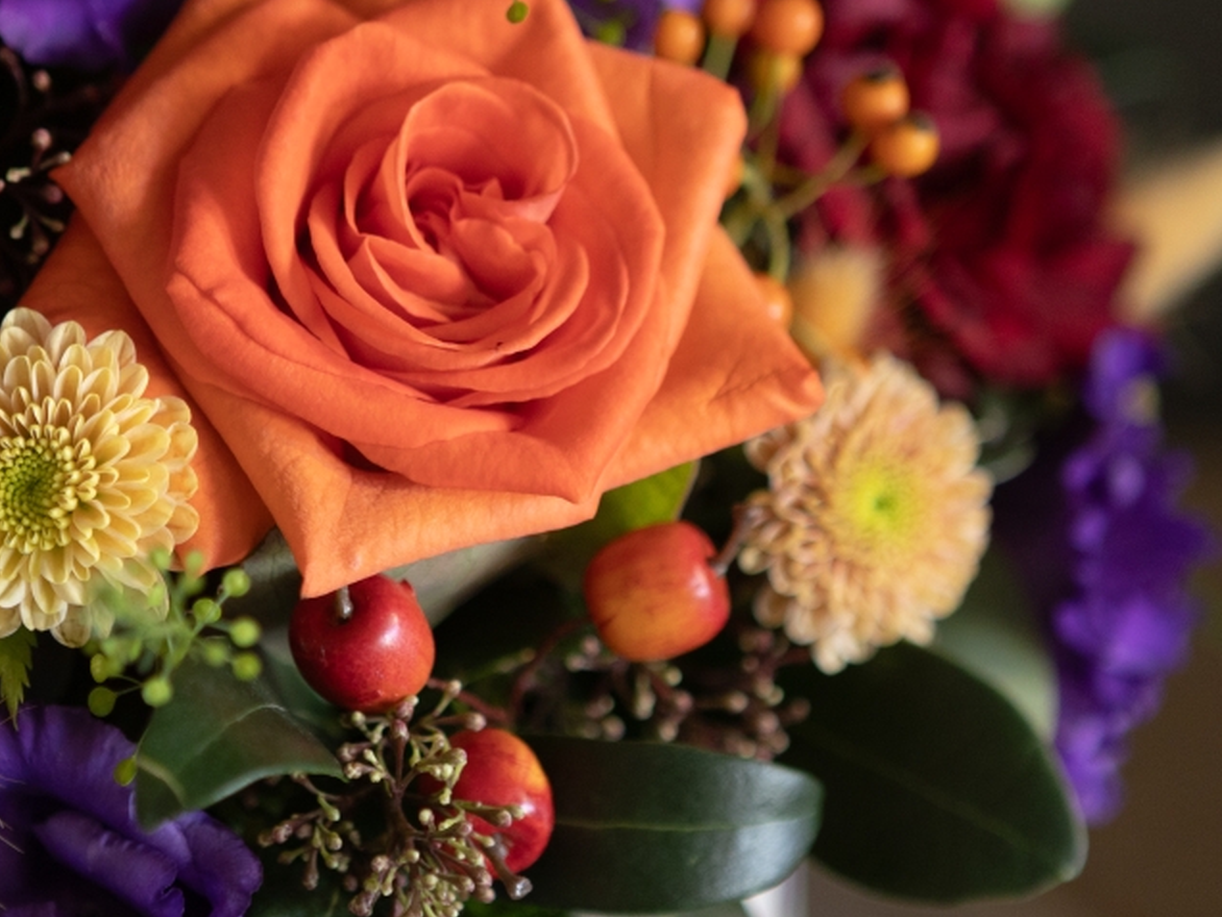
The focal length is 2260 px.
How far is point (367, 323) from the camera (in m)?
0.236
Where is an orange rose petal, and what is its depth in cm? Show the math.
Pixel: (114, 306)
Opposite edges: (60, 245), (252, 548)
Apparent size = sqrt((252 - 60)^2 + (548 - 245)^2) = 359 px
True size: about 3.9 cm
Depth = focal length * true size / apparent size = 2260 * 3.9 / 359 = 24.6 cm
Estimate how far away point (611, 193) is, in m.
0.248
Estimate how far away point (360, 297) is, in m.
0.236
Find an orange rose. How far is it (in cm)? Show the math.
Pixel: (414, 254)
Opposite edges: (97, 133), (806, 410)
Apparent size = sqrt((806 - 97)^2 + (410 - 133)^2) = 761 px
True size: about 8.2 cm
Depth = focal length * true size / apparent size = 2260 * 8.2 / 761 = 24.4 cm
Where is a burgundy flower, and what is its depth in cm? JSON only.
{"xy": [998, 127], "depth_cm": 33.3}
